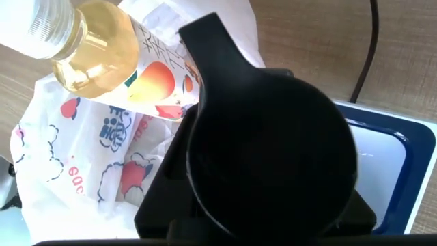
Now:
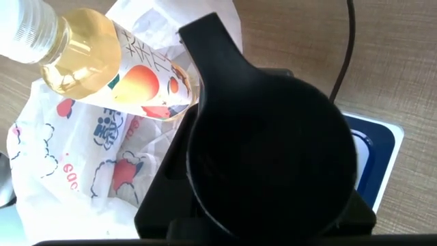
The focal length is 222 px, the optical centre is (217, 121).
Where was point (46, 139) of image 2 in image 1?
[51, 141]
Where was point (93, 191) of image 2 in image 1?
[100, 195]
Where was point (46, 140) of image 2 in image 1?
[50, 142]
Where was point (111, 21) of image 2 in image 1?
[127, 15]
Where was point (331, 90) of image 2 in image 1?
[353, 88]
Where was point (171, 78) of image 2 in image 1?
[186, 76]
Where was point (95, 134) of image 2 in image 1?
[101, 135]
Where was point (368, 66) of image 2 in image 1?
[391, 63]
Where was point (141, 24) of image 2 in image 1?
[149, 20]
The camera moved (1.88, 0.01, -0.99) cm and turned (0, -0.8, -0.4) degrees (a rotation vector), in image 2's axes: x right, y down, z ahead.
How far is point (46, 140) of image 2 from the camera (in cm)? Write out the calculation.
Match in image 1: (50, 142)
Lens distortion: small
With the camera's turn undone = (50, 142) rotated by (0, 0.8, 0.4) degrees = (55, 141)
Disparity in x = 55 - 46 = 9 px, too small to triangulate
Depth ≈ 27.4 cm
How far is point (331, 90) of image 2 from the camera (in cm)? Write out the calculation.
Match in image 1: (353, 88)
Lens distortion: small
With the camera's turn undone = (353, 88) rotated by (0, 0.8, 0.4) degrees = (358, 89)
Disparity in x = 358 - 331 = 27 px
Pixels from centre = 358 - 217 = 141 px
Depth = (focal length * move right - pixels from centre * move ahead) / disparity = (222 * 1.88 - 141 * (-0.99)) / 27 = (417.36 - (-139.59)) / 27 = 556.95 / 27 = 20.6 cm
